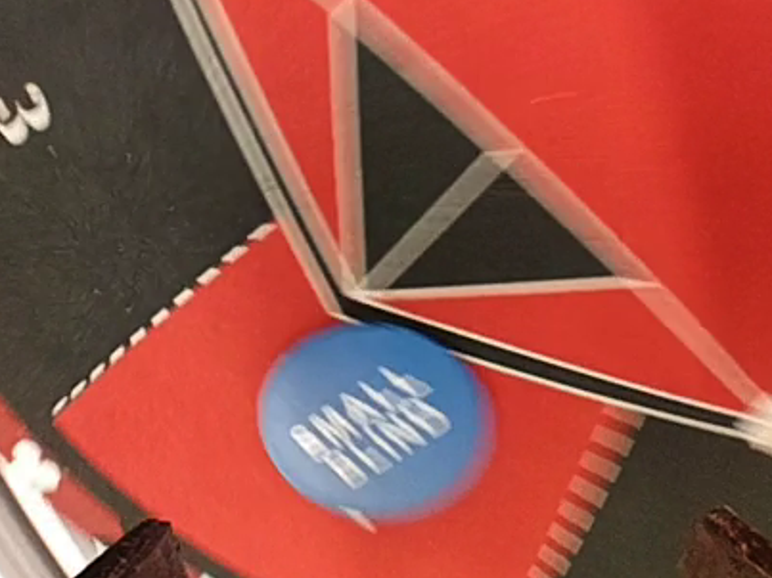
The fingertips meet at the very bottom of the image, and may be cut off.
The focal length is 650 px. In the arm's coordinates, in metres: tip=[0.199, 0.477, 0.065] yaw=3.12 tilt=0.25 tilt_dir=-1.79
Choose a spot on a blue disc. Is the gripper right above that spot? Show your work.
Blue disc: at (376, 422)
Spot straight below the gripper: (422, 424)
Offset right in the picture ≈ -0.010 m
Offset up in the picture ≈ 0.002 m
Picture right, in the arm's axes = (cos(yaw), sin(yaw)) = (cos(3.12), sin(3.12)) = (-1.000, 0.022)
Picture up, in the arm's axes = (-sin(yaw), cos(yaw)) = (-0.022, -1.000)
Move = offset right × picture right + offset up × picture up = -0.010 × (-1.000, 0.022) + 0.002 × (-0.022, -1.000) = (0.010, -0.002) m
Target = tip + move = (0.199, 0.477) + (0.010, -0.002) = (0.209, 0.475) m
Length of the move = √(0.010² + (-0.002)²) = 0.010 m
Lined up (within 0.02 m)? 0.010 < 0.02, so yes
